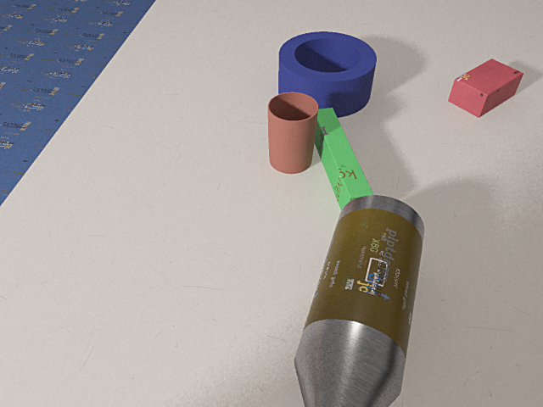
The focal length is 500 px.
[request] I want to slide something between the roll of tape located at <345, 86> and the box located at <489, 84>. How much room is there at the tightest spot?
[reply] around 0.091 m
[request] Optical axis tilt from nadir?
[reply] around 44 deg
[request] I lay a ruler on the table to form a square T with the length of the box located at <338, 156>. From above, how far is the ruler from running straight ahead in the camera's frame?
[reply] around 79 deg
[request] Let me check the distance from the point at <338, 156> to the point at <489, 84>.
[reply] around 0.222 m
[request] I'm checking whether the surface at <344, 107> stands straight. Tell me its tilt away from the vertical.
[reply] around 0 deg
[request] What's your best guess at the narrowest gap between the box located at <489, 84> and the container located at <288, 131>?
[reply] around 0.193 m
